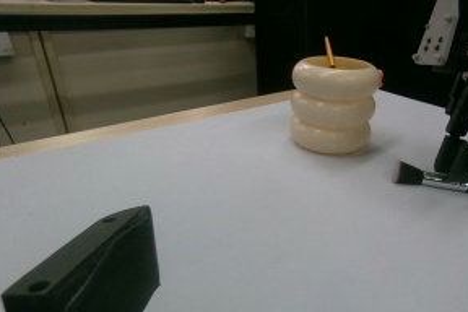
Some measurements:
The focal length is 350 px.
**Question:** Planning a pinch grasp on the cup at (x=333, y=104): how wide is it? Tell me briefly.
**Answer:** My estimate is 9.7 centimetres.

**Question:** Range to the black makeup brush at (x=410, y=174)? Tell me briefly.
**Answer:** 36.9 centimetres or so.

